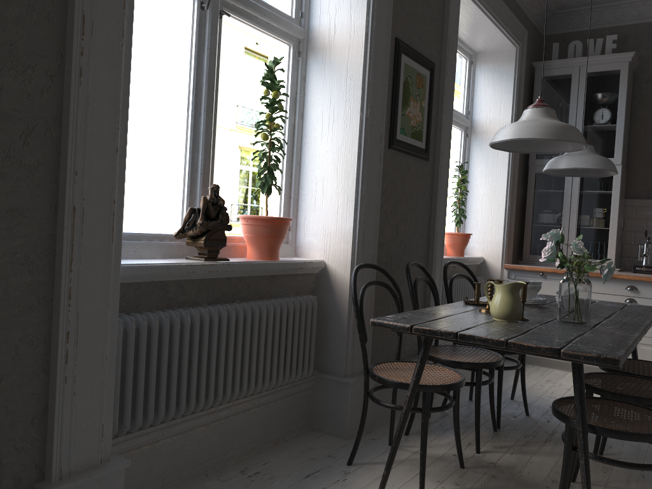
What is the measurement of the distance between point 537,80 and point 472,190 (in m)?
1.23

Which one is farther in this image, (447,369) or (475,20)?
(475,20)

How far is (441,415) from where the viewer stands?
3366 millimetres

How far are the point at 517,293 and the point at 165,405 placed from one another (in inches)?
58.0

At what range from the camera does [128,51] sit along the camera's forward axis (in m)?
1.71

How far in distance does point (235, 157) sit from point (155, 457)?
5.93 meters

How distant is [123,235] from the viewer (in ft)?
7.27

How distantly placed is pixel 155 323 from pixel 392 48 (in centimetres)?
199

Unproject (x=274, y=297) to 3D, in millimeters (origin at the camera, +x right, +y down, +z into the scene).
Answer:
(-367, 255, 2739)

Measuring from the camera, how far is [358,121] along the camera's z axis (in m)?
2.88

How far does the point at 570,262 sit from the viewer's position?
2.44 metres

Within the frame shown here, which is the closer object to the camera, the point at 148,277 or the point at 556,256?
the point at 148,277

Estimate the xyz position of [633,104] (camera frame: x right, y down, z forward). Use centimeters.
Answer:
(262, -130, 523)

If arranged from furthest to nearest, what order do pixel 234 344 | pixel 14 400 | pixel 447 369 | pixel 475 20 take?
1. pixel 475 20
2. pixel 447 369
3. pixel 234 344
4. pixel 14 400

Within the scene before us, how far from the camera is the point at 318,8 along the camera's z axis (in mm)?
3026

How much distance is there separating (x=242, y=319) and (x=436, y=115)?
6.53 ft

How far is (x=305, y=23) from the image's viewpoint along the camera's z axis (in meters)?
3.04

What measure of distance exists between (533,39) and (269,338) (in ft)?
14.0

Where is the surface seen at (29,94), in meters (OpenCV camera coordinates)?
(-0.85, -0.40, 1.49)

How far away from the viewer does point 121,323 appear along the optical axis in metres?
1.91

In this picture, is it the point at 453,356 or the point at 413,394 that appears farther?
the point at 453,356

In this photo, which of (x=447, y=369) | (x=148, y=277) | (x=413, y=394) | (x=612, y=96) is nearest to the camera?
(x=148, y=277)

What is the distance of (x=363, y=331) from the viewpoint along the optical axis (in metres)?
2.56
